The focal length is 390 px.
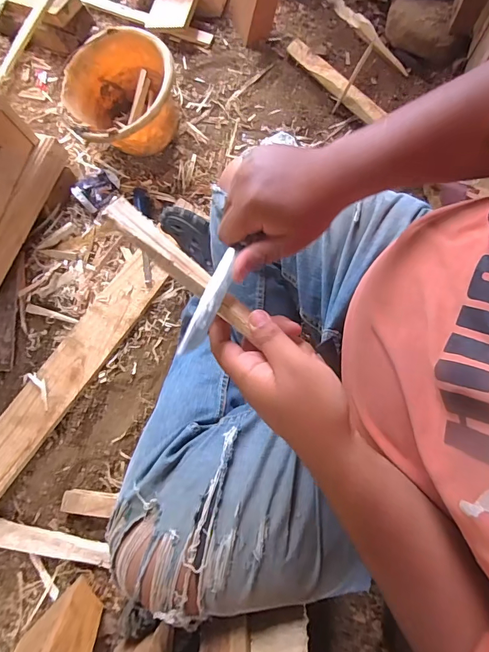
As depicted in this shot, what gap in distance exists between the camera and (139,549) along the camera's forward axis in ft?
1.519

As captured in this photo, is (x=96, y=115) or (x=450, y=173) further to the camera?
(x=96, y=115)

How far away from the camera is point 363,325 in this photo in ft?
1.289

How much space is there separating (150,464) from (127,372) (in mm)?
344

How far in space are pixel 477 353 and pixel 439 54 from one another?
85.1 centimetres

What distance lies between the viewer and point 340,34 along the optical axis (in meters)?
0.871

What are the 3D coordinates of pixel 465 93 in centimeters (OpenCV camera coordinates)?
(20.6, -21.7, 32.5)

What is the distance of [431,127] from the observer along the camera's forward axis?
1.069 ft

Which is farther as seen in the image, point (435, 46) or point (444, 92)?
point (435, 46)

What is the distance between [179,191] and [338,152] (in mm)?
609

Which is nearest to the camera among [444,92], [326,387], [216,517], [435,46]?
[326,387]

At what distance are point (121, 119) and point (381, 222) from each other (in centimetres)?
72.4

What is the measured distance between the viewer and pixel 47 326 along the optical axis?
2.801ft

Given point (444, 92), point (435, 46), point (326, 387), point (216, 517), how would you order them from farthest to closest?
point (435, 46) → point (216, 517) → point (444, 92) → point (326, 387)

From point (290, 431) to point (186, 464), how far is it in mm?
227

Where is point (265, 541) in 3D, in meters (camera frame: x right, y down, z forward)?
(0.026, 0.224, 0.441)

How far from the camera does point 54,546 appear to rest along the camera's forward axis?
74.2cm

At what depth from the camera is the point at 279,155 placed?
0.335m

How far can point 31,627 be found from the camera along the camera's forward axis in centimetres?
69.8

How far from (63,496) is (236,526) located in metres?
0.445

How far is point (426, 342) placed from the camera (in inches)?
12.55

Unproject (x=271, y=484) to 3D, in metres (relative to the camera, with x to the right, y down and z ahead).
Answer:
(0.034, 0.173, 0.457)

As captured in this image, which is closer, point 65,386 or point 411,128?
point 411,128
